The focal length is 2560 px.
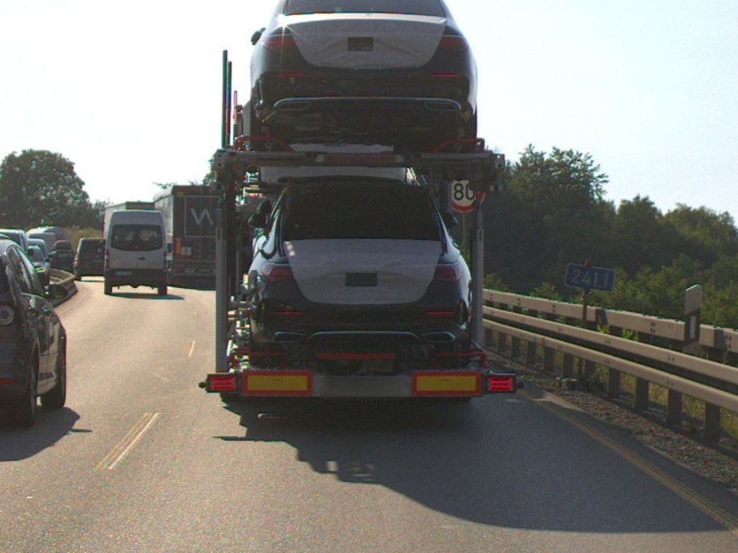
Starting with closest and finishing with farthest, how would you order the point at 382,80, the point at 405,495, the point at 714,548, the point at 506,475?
the point at 714,548 < the point at 405,495 < the point at 506,475 < the point at 382,80

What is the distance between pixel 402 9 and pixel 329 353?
3363 mm

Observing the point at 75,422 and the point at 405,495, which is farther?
the point at 75,422

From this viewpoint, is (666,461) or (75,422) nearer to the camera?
(666,461)

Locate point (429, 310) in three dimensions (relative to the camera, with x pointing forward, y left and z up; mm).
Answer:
(22058, -524, -295)

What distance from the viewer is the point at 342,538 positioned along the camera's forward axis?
1343 cm

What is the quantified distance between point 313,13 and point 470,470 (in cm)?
481

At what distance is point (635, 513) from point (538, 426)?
665 cm

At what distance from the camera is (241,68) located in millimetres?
24613

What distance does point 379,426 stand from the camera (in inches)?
838

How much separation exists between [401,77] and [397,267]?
1501 mm

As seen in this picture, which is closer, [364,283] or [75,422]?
[364,283]

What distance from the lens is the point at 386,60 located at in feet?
66.3

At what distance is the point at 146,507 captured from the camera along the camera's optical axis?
14.9m

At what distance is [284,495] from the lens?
15592 millimetres

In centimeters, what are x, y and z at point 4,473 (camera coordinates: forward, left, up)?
(1693, 240, -130)

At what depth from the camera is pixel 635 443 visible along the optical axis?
19853mm

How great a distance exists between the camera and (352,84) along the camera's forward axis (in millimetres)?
20199

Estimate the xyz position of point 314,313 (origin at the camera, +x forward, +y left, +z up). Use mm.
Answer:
(20198, 424, -289)

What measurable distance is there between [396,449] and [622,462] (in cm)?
206

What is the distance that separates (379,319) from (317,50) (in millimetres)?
2958

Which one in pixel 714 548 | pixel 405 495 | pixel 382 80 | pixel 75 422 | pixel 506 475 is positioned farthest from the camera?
pixel 75 422

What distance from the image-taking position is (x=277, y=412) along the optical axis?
76.4ft
